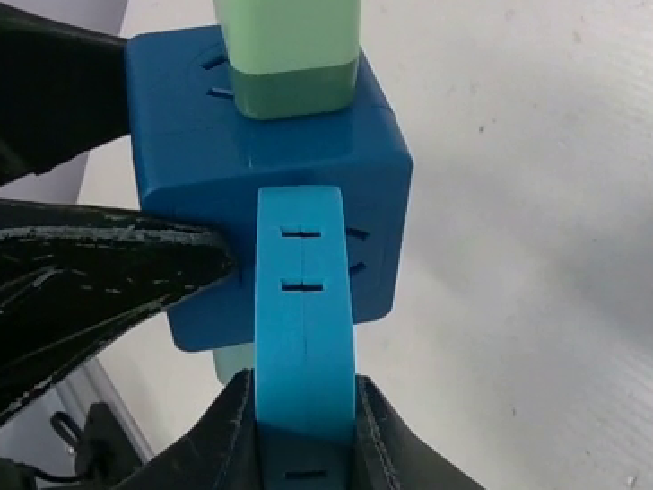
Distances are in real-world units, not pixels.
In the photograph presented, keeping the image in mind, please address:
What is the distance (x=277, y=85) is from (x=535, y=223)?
0.153 metres

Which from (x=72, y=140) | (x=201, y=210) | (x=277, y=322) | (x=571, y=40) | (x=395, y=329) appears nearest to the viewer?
(x=277, y=322)

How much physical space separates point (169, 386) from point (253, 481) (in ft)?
1.306

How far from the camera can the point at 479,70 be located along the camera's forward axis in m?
0.297

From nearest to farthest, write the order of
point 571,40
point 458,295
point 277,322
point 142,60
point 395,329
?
point 277,322 → point 142,60 → point 571,40 → point 458,295 → point 395,329

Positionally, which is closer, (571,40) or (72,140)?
(72,140)

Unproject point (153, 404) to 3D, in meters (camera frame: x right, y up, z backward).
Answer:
(-0.121, -0.111, -0.483)

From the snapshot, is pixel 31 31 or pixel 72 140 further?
pixel 72 140

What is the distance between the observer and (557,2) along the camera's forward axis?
0.895ft

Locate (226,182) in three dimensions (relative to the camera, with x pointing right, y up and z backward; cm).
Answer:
(-2.0, 1.3, -14.5)

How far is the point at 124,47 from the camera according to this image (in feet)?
0.586

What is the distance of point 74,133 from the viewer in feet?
0.646

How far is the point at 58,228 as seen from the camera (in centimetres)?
13.3

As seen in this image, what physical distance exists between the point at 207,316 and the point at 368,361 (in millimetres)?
170

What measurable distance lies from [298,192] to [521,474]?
173 mm

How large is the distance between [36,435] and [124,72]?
455mm

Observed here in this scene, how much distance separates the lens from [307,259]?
130 millimetres

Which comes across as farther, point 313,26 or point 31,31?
point 31,31

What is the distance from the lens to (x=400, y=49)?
1.094 feet

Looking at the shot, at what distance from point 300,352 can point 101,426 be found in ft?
1.482

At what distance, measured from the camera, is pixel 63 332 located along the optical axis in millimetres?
150

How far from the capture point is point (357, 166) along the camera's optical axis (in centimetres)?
15.0

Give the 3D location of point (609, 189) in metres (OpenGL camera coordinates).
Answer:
(0.098, 0.019, -0.249)
